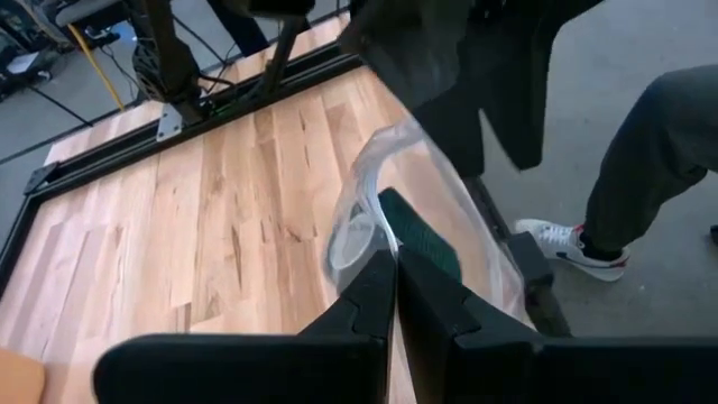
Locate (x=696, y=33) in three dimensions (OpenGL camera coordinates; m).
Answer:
(1.410, 0.727, -1.522)

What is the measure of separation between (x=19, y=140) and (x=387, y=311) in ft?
13.309

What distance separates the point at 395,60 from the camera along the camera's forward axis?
0.151m

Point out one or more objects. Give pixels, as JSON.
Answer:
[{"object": "clear crinkled bag", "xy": [365, 213]}]

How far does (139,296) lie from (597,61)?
1908mm

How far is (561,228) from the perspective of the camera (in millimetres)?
1113

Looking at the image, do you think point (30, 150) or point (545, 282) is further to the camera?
point (30, 150)

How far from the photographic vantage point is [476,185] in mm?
435

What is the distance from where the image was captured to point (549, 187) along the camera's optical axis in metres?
1.328

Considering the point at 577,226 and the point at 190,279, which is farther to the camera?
the point at 577,226

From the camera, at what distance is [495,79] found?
169mm

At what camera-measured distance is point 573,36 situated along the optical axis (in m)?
1.724

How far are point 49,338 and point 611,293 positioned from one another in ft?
4.259

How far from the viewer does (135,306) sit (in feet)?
1.608

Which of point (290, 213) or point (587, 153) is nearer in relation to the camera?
point (290, 213)

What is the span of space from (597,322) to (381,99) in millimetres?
933

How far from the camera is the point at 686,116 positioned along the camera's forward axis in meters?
0.585

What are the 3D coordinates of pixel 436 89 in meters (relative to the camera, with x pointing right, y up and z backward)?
(0.032, 0.050, -0.155)
